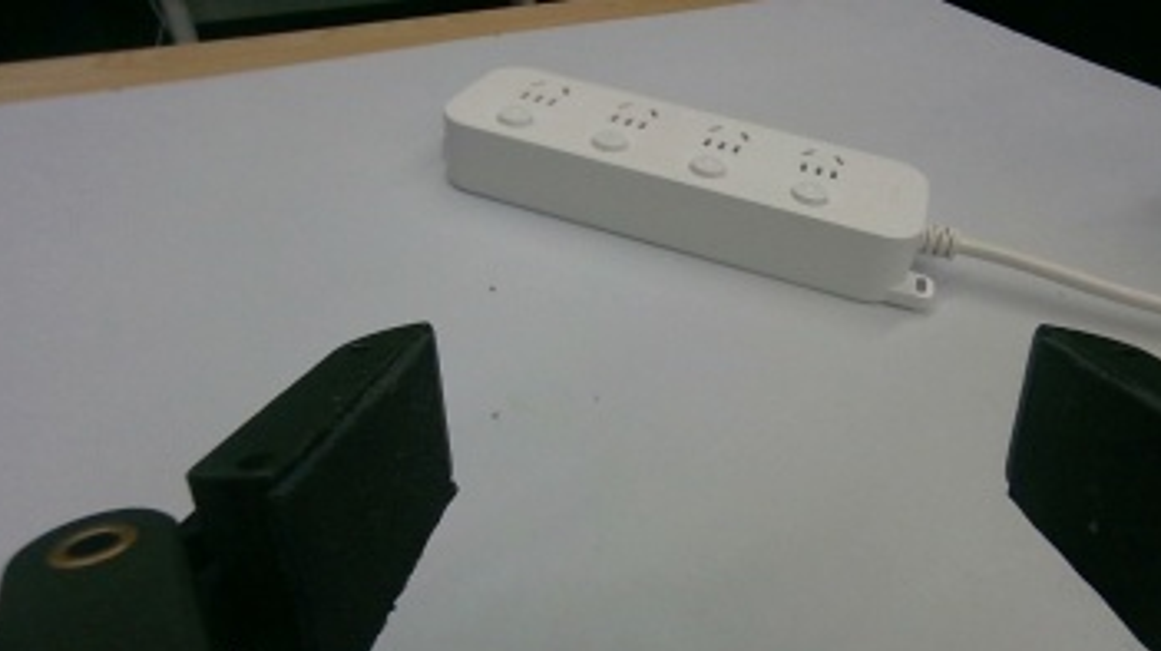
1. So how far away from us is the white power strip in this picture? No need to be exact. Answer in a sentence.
The estimated depth of the white power strip from the camera is 27 cm.
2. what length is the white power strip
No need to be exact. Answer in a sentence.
The true length of the white power strip, not its pixel size, is 19 cm.
